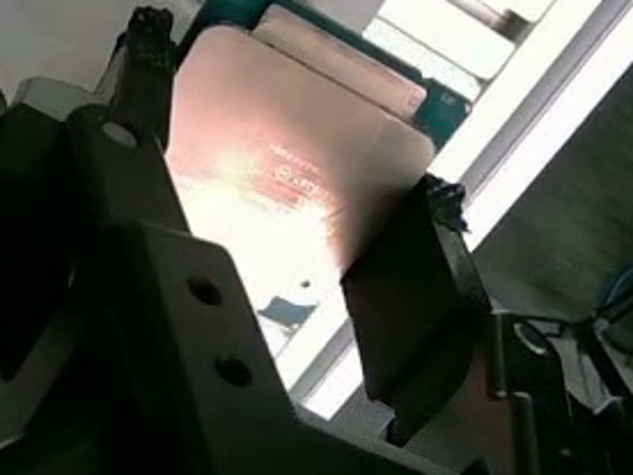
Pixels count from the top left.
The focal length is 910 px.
The spot at pixel column 106, row 200 sits 9.4 cm from the camera.
The spot at pixel column 567, row 30 sits 30.3 cm from the camera.
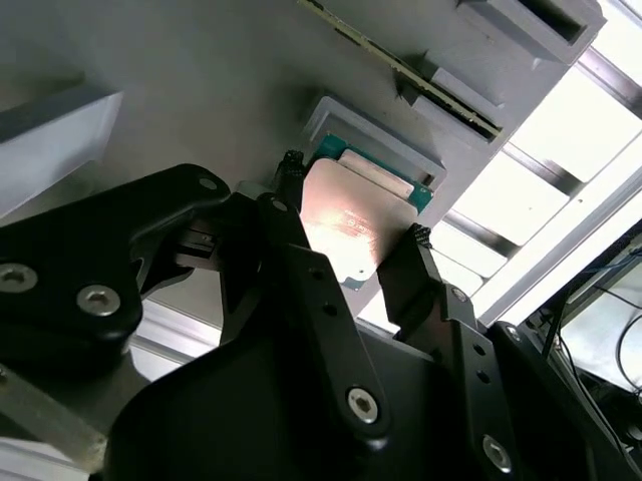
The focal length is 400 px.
The spot at pixel column 288, row 109 sits 15.6 cm from the camera.
The spot at pixel column 582, row 107 sits 16.0 cm from the camera.
